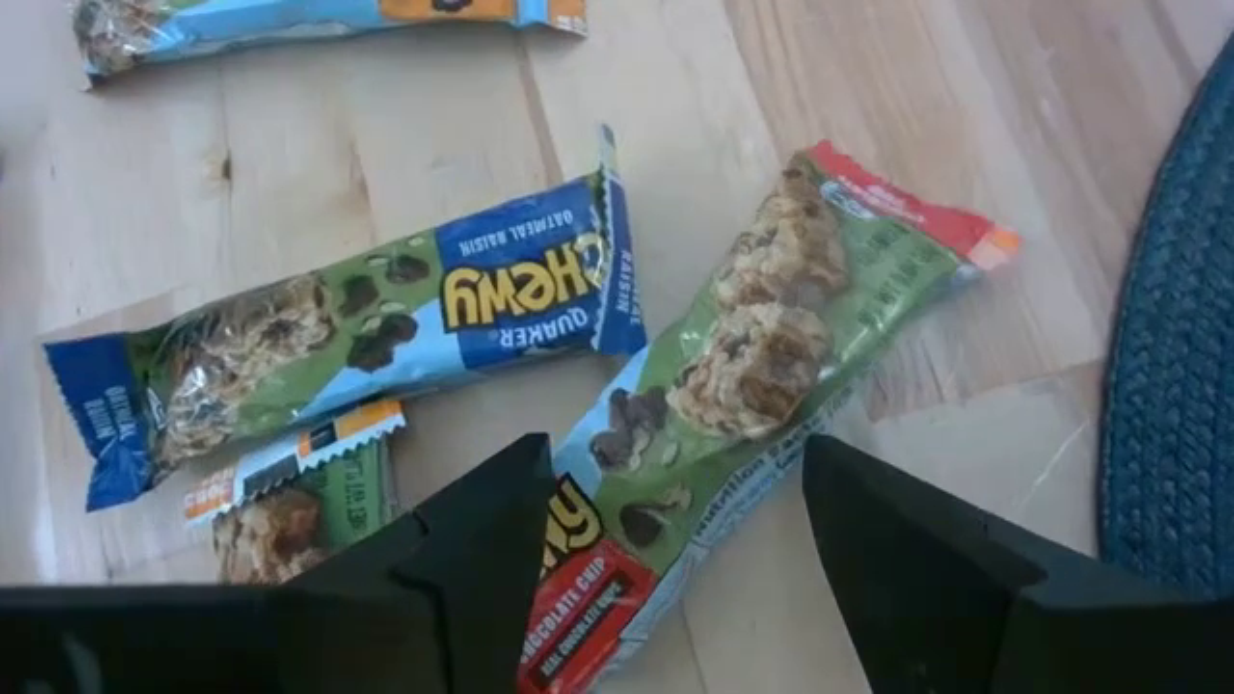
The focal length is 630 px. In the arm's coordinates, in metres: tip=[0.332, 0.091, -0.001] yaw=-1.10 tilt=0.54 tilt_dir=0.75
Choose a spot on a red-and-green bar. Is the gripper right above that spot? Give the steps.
Red-and-green bar: at (760, 367)
Going straight down, the gripper lands at: (679, 459)
Offset right in the picture ≈ 0.014 m
Offset up in the picture ≈ 0.015 m
Picture right, in the arm's axes = (cos(yaw), sin(yaw)) = (cos(-1.10), sin(-1.10)) = (0.454, -0.891)
Picture up, in the arm's axes = (-sin(yaw), cos(yaw)) = (0.891, 0.454)
Move = offset right · picture right + offset up · picture up = 0.014 · (0.454, -0.891) + 0.015 · (0.891, 0.454) = (0.020, -0.006) m
New position = tip + move = (0.332, 0.091) + (0.020, -0.006) = (0.352, 0.085) m
Distance to move = √(0.020² + (-0.006)²) = 0.021 m
Lined up (within 0.02 m)? 0.021 ≥ 0.02, so no
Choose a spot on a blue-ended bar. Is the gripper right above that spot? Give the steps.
Blue-ended bar: at (357, 330)
Going straight down, the gripper lands at: (679, 459)
Offset right in the picture ≈ -0.062 m
Offset up in the picture ≈ 0.025 m
Picture right, in the arm's axes = (cos(yaw), sin(yaw)) = (cos(-1.10), sin(-1.10)) = (0.454, -0.891)
Picture up, in the arm's axes = (-sin(yaw), cos(yaw)) = (0.891, 0.454)
Move = offset right · picture right + offset up · picture up = -0.062 · (0.454, -0.891) + 0.025 · (0.891, 0.454) = (-0.006, 0.067) m
New position = tip + move = (0.332, 0.091) + (-0.006, 0.067) = (0.326, 0.158) m
Distance to move = √((-0.006)² + 0.067²) = 0.067 m
Lined up (within 0.02 m)? 0.067 ≥ 0.02, so no
